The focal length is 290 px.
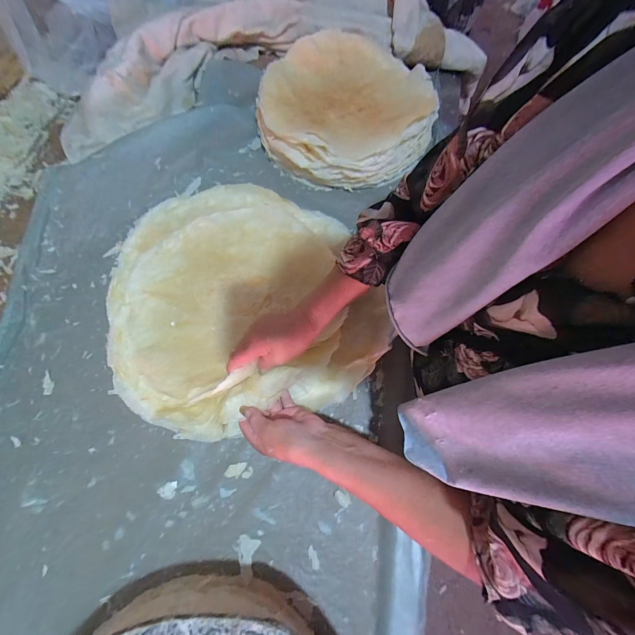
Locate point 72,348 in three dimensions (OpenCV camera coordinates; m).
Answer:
(-0.421, 0.052, 0.489)

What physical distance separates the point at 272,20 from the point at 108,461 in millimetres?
1007

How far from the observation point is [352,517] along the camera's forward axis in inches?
15.76

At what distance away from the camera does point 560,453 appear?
6.60 inches

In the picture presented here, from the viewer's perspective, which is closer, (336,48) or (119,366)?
(119,366)

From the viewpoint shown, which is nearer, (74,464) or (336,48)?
(74,464)

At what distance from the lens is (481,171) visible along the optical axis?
234 mm

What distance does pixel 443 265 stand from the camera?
9.73 inches

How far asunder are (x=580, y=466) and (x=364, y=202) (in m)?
0.530

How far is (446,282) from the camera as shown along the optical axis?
0.820 feet

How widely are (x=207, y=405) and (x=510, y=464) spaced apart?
1.191 feet

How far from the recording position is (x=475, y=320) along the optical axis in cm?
23.7

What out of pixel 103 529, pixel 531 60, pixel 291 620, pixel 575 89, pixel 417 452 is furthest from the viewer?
pixel 103 529

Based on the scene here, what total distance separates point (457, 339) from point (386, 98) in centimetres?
62.2

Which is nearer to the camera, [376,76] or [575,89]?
[575,89]

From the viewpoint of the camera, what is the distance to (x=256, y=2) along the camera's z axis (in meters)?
0.703

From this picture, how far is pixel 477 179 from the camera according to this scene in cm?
23.8

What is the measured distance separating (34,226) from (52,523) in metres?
0.501

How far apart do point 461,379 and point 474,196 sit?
6.09 inches

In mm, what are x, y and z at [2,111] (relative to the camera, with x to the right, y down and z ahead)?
(-761, -496, 687)

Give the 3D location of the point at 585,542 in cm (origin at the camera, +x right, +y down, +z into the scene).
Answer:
(14.6, 12.3, 15.5)

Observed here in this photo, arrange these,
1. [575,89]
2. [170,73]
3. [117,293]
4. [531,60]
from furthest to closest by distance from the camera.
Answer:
[170,73] > [117,293] > [531,60] > [575,89]

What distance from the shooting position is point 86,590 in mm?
375
